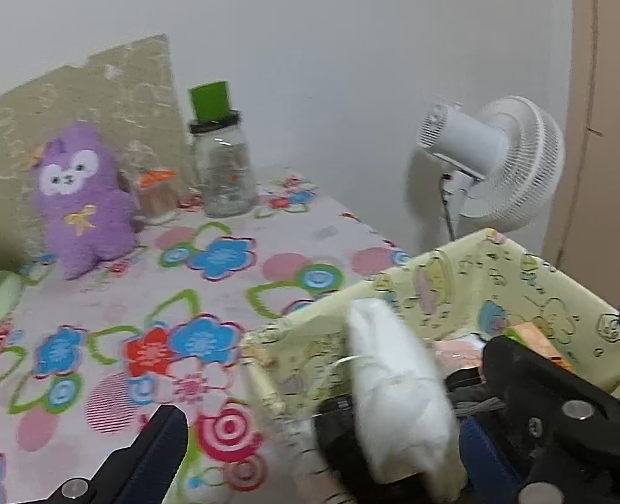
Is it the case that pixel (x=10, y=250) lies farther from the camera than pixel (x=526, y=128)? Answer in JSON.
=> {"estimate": false}
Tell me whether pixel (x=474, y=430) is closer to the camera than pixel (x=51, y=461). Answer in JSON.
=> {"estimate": true}
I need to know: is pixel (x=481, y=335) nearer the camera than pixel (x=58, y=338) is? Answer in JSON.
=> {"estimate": true}
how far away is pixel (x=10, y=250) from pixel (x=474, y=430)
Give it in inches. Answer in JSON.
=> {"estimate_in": 27.7}
